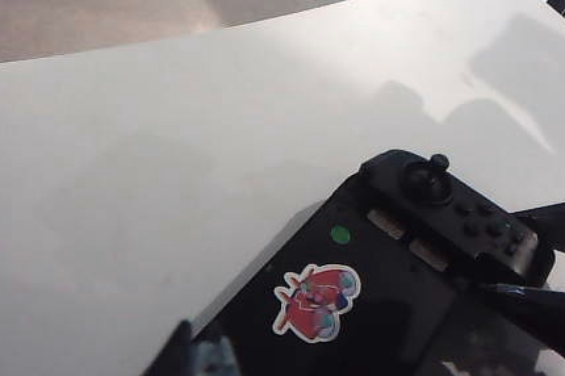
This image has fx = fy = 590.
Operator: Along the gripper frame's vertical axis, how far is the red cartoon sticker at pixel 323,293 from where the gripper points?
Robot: down 13.3 centimetres
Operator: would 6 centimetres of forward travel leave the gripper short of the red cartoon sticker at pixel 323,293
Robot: yes
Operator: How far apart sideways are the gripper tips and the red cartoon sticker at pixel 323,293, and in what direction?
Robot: right 4.0 centimetres
